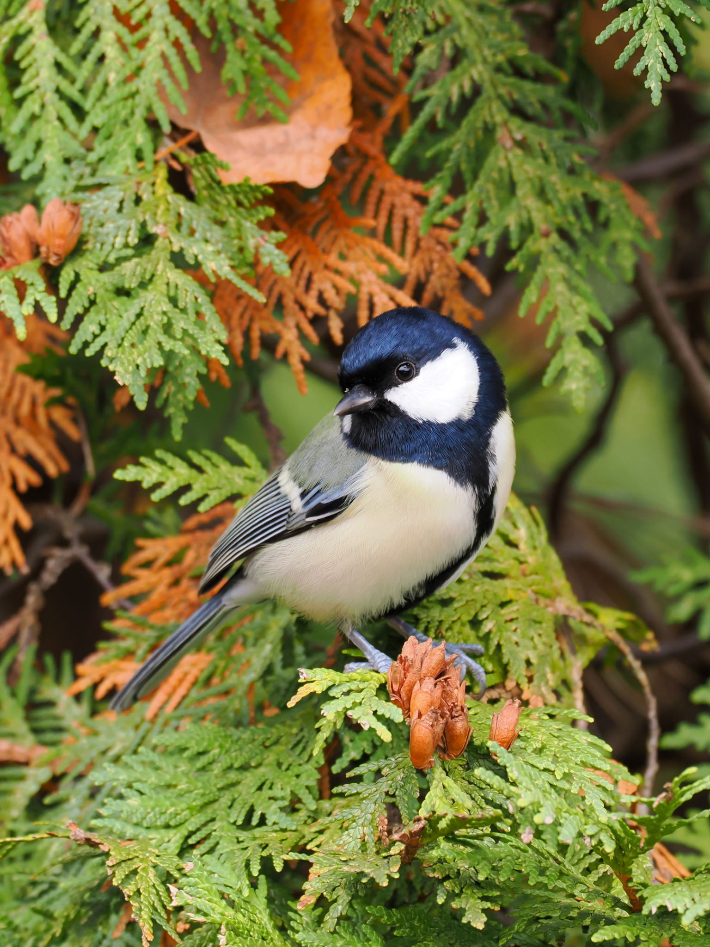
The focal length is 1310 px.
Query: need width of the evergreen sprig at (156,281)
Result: 0.049 m
